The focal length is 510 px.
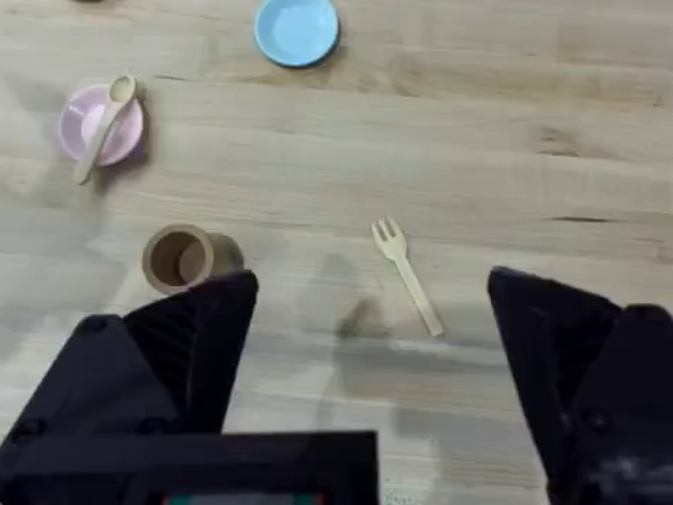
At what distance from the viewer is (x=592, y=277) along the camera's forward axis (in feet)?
1.429

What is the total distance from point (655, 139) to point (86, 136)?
0.526 meters

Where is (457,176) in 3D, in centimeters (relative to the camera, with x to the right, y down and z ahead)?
(11.0, -7.0, 45.8)

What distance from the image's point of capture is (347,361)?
0.446 meters

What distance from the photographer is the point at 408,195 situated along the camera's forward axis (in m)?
0.460

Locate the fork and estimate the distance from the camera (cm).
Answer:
(407, 275), 44.7 cm

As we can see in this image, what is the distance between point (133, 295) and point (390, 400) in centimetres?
24.7

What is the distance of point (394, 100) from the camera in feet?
1.552

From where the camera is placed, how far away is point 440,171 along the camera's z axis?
1.510 feet

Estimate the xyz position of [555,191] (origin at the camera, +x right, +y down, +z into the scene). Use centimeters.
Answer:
(19.7, -5.5, 44.8)

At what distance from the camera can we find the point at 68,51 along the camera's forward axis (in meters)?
0.511

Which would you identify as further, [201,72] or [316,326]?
[201,72]

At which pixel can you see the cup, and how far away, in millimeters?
[180,258], 442 millimeters

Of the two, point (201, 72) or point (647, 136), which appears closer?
point (647, 136)

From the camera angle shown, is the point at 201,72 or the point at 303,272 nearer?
the point at 303,272

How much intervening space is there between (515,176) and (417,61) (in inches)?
5.61

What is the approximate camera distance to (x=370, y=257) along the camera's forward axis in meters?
0.456

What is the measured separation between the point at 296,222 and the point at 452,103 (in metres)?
0.182

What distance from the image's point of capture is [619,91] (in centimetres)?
45.5
